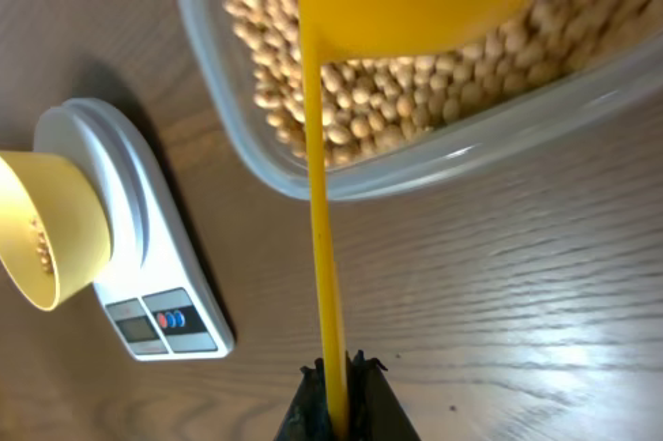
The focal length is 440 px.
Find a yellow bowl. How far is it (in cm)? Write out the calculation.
Location: (31, 185)
Edge pixels: (10, 151), (79, 288)
Size in the image = sqrt((79 - 10)^2 + (288 - 151)^2) = 153 px
Real size: about 10.0 cm
Depth = focal length * real size / size in the image = 440 * 10.0 / 153 = 28.8 cm
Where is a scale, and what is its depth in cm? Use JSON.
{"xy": [150, 285], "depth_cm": 34.1}
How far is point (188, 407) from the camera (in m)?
0.417
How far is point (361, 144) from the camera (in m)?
0.156
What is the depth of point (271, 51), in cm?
16.6
